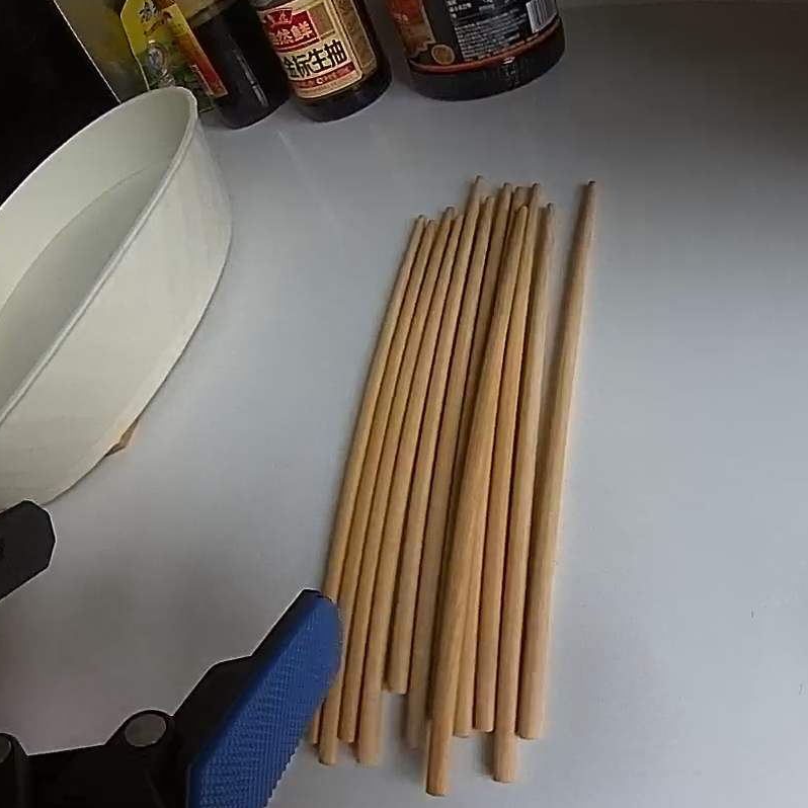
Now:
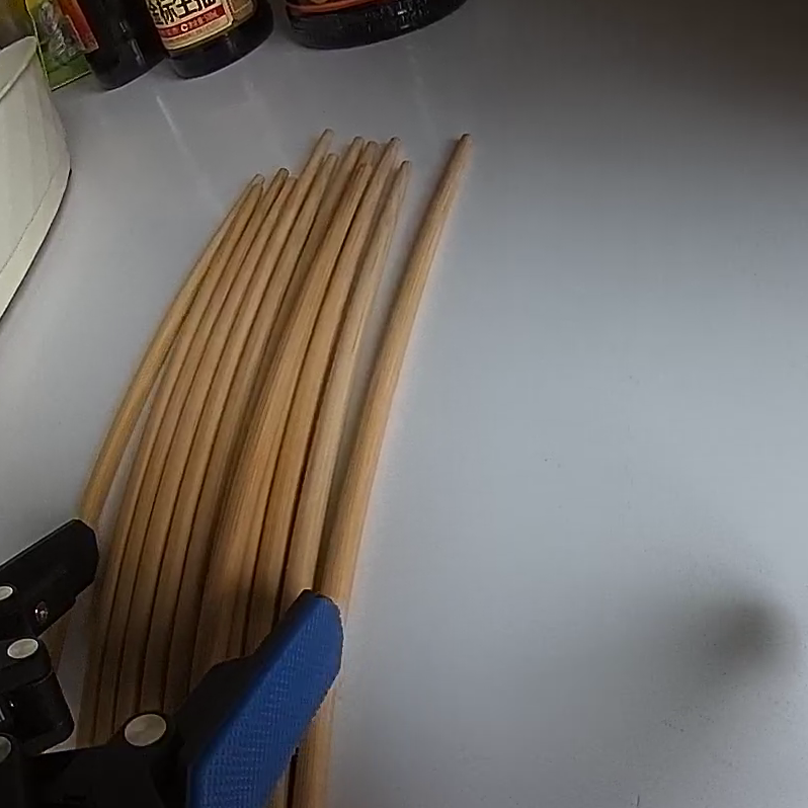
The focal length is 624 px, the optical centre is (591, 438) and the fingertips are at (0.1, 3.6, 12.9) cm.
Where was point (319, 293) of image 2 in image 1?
[506, 316]
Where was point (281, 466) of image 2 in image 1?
[496, 467]
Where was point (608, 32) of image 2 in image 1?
[681, 85]
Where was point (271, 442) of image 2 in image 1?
[487, 446]
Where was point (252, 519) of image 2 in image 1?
[478, 513]
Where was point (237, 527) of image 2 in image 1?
[468, 518]
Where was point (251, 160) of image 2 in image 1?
[412, 202]
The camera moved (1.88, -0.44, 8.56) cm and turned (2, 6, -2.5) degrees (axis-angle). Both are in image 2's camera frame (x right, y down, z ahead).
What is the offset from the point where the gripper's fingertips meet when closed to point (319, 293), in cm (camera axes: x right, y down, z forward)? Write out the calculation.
In image 1: (506, 316)
Lens distortion: too large to triangulate
Estimated depth ≈ 16.1 cm
Right of the camera ≈ -7.7 cm
Down from the camera ≈ -4.1 cm
From the fingertips = (right, down, depth) − fingertips = (-7.7, -4.1, 16.1) − (0.1, 3.6, 12.9) = (-7.8, -7.7, 3.2) cm
Between the fingers? no
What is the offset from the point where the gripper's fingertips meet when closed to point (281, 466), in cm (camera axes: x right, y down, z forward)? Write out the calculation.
In image 1: (496, 467)
Lens distortion: too large to triangulate
Estimated depth ≈ 13.7 cm
Right of the camera ≈ -7.5 cm
Down from the camera ≈ 0.7 cm
From the fingertips = (right, down, depth) − fingertips = (-7.5, 0.7, 13.7) − (0.1, 3.6, 12.9) = (-7.6, -2.9, 0.8) cm
Between the fingers? no
